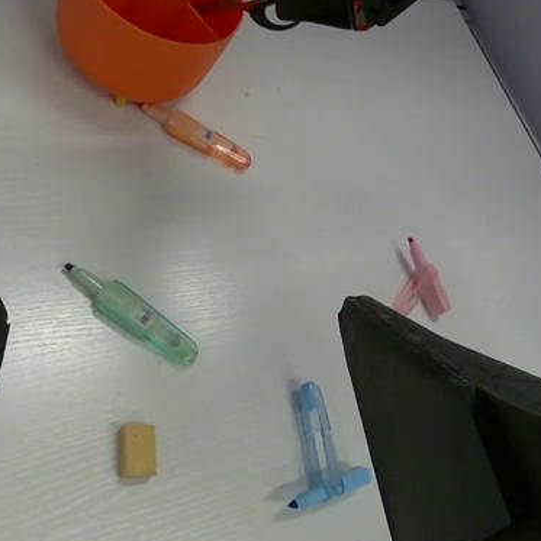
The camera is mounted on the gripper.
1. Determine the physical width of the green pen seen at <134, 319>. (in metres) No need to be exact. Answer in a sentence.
A gripper closing on the green pen seen at <134, 319> needs an opening of about 0.03 metres.
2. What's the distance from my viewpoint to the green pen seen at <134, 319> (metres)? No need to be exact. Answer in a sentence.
The distance between the lens and the green pen seen at <134, 319> is 0.41 metres.
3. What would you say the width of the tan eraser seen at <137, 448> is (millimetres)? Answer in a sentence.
The real-world width of the tan eraser seen at <137, 448> is close to 25 millimetres.
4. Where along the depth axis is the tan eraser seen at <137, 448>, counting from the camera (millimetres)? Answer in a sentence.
The tan eraser seen at <137, 448> appears at a camera distance of 373 millimetres.
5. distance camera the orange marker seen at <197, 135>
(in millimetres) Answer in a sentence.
The estimated depth of the orange marker seen at <197, 135> from the camera is 506 millimetres.
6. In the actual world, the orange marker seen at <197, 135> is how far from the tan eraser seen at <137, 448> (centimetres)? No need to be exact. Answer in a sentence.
The vector from the orange marker seen at <197, 135> to the tan eraser seen at <137, 448> has a length of 27 centimetres.
